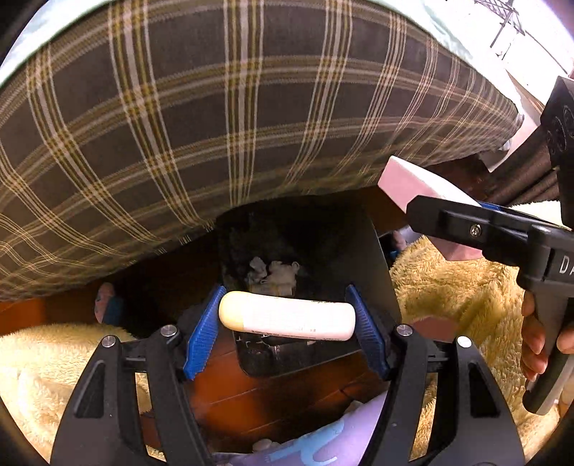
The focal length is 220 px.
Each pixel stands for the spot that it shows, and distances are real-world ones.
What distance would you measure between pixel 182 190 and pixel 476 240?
0.15 metres

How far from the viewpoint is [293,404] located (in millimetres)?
346

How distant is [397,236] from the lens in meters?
0.46

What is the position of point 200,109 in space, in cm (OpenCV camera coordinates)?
(-3.4, -4.8, 7.3)

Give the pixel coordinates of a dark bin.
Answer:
(373, 251)

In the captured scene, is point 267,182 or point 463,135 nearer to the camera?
point 267,182

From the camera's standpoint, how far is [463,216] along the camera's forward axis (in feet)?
0.23

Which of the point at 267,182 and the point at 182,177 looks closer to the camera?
the point at 182,177

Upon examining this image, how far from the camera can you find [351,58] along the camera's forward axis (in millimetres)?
75

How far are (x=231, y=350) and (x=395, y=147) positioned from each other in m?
0.42

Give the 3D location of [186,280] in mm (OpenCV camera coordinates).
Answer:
(-180, 88, 361)

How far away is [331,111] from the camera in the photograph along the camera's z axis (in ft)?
0.33

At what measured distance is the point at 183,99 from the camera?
6.5 centimetres

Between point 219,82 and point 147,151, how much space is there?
42mm

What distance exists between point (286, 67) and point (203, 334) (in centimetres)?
11.3

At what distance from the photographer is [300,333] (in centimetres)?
9.3

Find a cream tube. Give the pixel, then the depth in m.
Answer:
(287, 320), 0.095 m

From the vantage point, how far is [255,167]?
12.0 centimetres

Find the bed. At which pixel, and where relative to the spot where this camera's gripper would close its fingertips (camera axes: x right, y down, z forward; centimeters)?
(222, 118), offset (-2.7, -8.2, -4.8)
